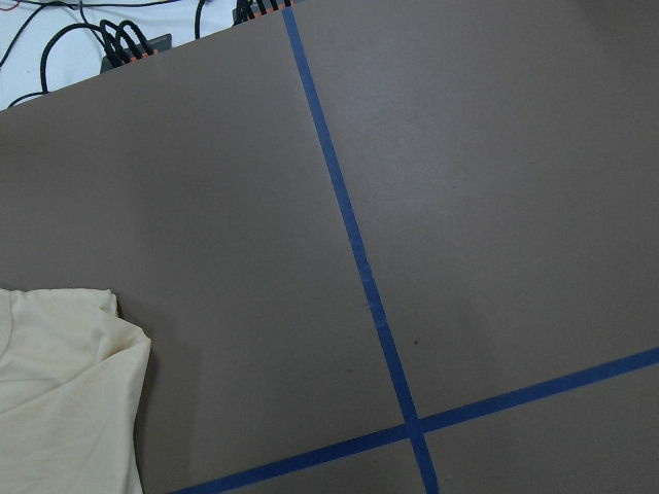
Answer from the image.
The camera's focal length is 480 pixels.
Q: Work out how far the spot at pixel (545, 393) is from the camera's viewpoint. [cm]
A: About 33.5 cm from the camera.
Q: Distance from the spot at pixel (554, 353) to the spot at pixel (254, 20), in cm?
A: My estimate is 40.2 cm.
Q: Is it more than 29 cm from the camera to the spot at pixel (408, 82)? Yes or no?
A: Yes.
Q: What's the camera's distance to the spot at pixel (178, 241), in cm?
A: It's roughly 41.3 cm from the lens.
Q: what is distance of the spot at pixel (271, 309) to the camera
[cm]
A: About 38.3 cm from the camera.
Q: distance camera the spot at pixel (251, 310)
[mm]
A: Maybe 386 mm.
